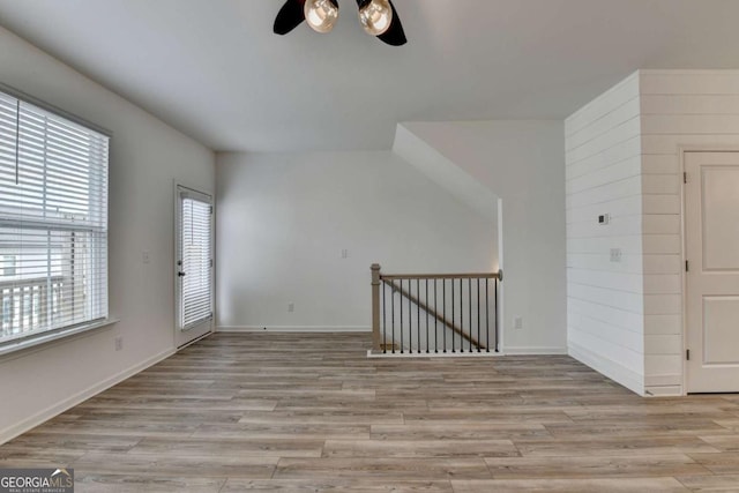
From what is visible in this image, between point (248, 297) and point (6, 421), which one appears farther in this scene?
point (248, 297)

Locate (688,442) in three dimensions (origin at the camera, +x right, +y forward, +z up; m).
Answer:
(1.98, 2.11, -1.22)

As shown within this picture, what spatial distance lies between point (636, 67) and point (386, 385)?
3.33 metres

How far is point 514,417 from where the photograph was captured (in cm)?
242

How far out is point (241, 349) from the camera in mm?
4117

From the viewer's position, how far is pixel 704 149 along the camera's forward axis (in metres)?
2.77

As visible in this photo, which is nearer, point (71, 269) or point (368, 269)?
point (71, 269)

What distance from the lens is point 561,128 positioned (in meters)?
3.81

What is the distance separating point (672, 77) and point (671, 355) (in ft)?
7.41

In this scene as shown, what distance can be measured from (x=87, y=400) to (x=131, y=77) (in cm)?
262

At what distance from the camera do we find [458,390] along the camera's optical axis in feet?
9.46

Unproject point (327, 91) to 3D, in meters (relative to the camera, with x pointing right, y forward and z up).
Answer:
(-0.38, 3.04, 1.38)

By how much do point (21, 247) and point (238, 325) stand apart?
9.70 feet

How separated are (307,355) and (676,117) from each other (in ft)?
13.5

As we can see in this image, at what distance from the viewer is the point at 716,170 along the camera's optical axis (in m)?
2.77

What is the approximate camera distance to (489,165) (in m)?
3.83

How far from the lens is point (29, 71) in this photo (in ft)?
7.63

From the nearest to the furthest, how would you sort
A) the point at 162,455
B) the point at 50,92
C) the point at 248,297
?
1. the point at 162,455
2. the point at 50,92
3. the point at 248,297

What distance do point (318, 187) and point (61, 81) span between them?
2.91 meters

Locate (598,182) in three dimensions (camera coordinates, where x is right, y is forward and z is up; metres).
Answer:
(2.20, 3.27, 0.61)

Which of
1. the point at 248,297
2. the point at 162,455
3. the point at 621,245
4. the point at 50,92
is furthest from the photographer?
the point at 248,297

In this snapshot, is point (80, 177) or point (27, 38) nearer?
point (27, 38)

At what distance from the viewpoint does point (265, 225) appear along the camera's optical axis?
16.4 ft
